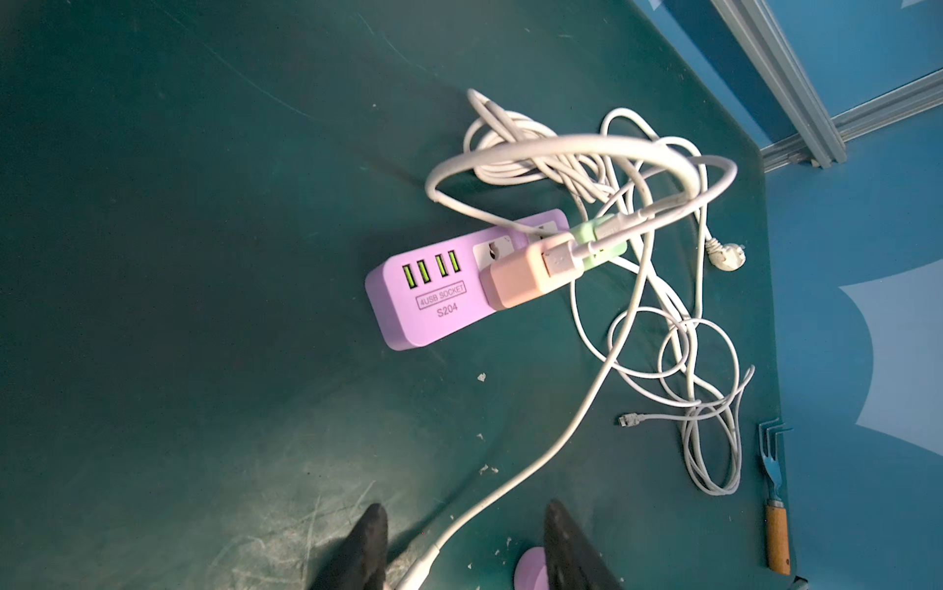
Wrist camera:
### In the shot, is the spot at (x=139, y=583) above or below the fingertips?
Below.

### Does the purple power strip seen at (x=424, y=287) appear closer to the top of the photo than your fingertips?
Yes.

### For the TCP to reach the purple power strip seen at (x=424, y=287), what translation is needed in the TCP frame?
Left by 2.2 cm; up by 2.1 cm; forward by 10.7 cm.

